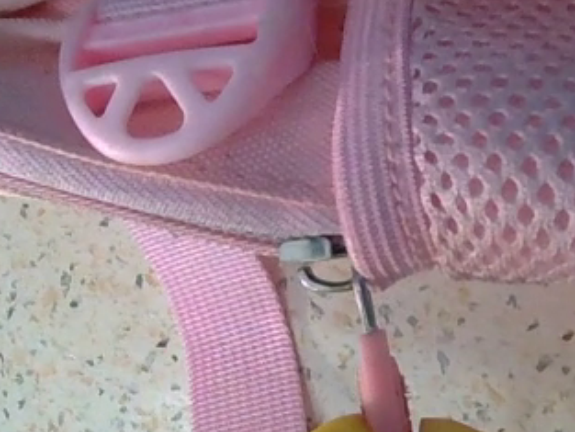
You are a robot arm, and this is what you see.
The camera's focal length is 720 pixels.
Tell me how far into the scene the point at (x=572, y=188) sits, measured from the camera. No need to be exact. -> 7 cm.
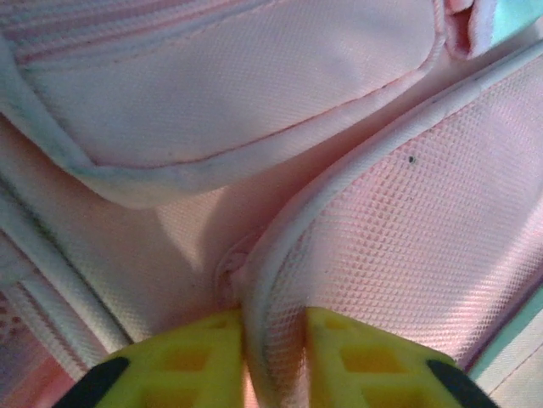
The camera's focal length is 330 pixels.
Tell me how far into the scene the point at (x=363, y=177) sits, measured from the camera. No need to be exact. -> 10 cm.
